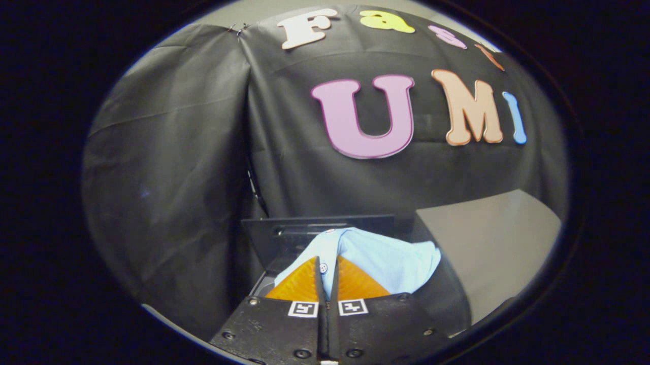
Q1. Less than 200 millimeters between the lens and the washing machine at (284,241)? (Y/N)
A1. N.

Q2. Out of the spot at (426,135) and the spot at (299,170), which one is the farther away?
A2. The spot at (299,170).

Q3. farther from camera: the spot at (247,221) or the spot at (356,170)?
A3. The spot at (356,170).

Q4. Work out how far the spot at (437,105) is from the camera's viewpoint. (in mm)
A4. Around 347 millimeters.

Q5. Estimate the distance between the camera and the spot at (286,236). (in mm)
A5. Around 323 millimeters.

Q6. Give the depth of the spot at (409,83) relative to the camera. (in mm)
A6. Around 339 millimeters.

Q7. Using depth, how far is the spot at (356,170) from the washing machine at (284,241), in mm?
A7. Around 292 millimeters.

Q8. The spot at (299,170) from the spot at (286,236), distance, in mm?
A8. Around 255 millimeters.

